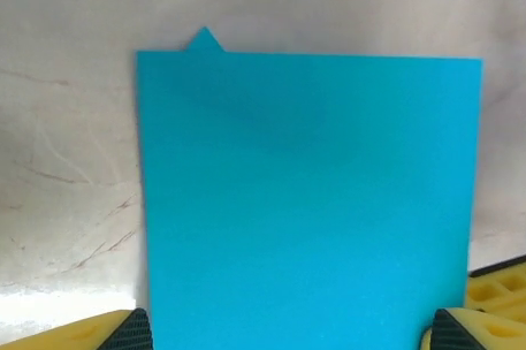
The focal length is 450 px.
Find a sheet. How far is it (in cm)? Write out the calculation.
Pixel: (310, 218)
Edges: (147, 233), (470, 233)
Apparent span = 470 - 147 = 323 px
Actual span ≈ 9.8 cm
Distance from the camera = focal length * actual span / apparent span = 450 * 9.8 / 323 = 13.7 cm
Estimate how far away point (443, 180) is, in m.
0.137
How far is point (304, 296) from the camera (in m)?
0.137
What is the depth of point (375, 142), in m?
0.132
